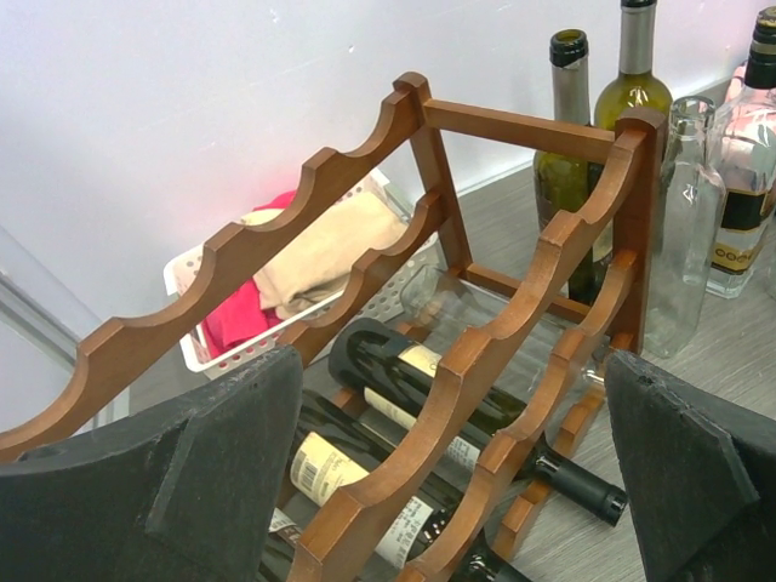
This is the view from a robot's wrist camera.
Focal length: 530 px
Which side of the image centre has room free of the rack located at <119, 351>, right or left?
right

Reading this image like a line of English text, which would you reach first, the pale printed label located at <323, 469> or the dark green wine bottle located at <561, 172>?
the pale printed label

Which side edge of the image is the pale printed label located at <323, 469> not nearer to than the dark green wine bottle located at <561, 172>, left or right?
right

